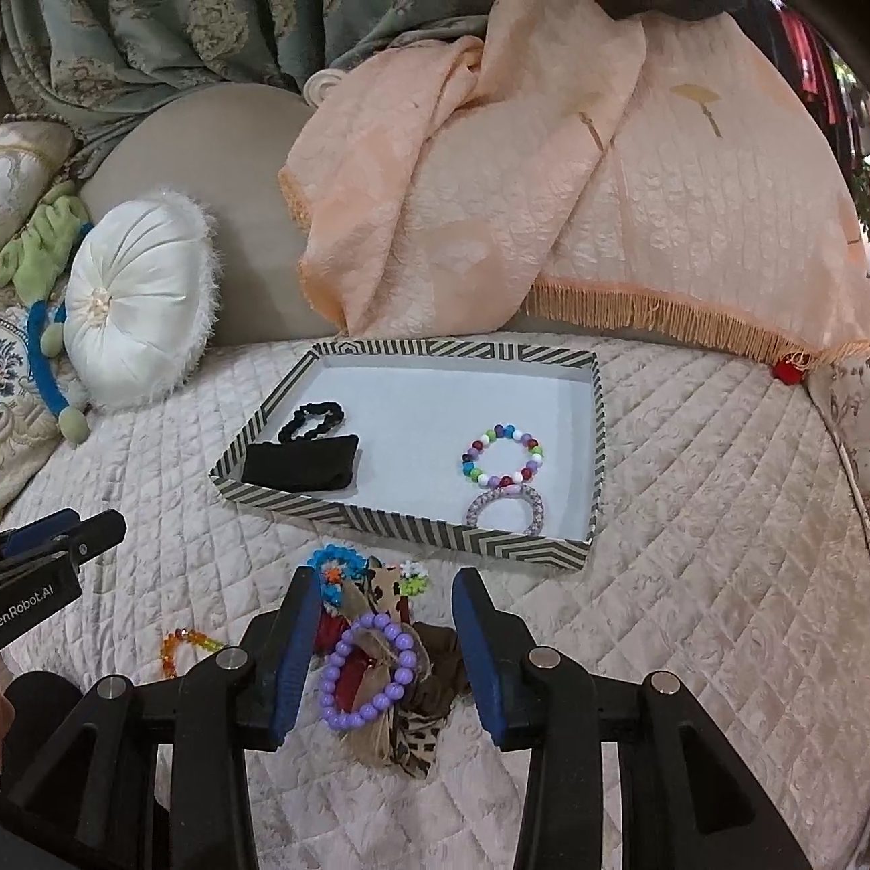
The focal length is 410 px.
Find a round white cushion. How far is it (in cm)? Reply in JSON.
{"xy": [140, 300], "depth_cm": 50.6}
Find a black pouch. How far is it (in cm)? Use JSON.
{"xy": [322, 463], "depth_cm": 35.3}
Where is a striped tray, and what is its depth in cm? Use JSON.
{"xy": [485, 542], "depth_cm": 26.8}
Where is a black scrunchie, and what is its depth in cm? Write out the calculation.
Pixel: (333, 415)
Edge pixels: (284, 426), (344, 415)
Apparent size = √((344 - 284)² + (426 - 415)²) = 61 px
Real size ≈ 6.6 cm
Distance = focal length · real size / apparent size = 410 · 6.6 / 61 = 44.4 cm
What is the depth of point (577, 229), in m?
0.35
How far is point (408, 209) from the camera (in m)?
0.43
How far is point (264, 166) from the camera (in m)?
0.47
